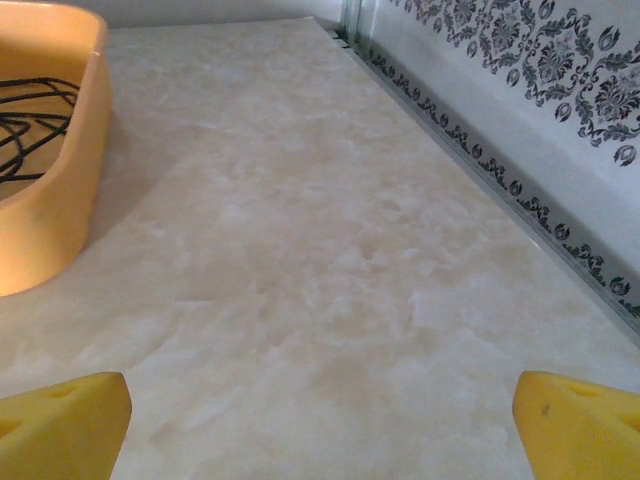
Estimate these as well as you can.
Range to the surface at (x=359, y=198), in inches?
11.1 inches.
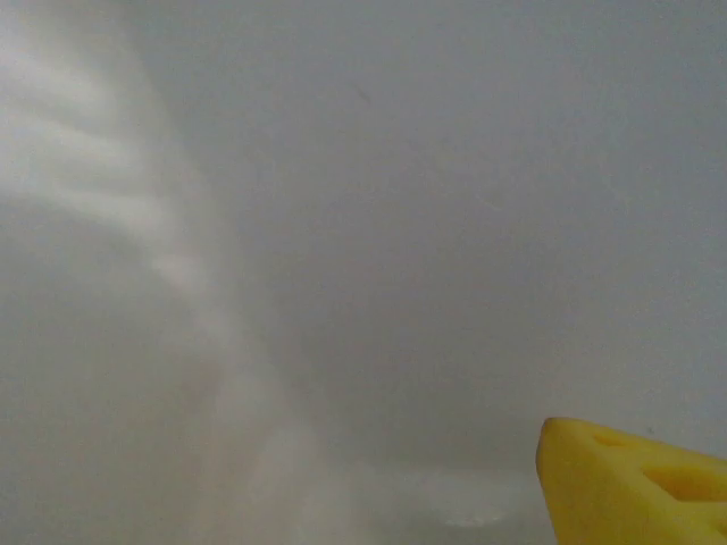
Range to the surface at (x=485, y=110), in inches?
4.2 inches.
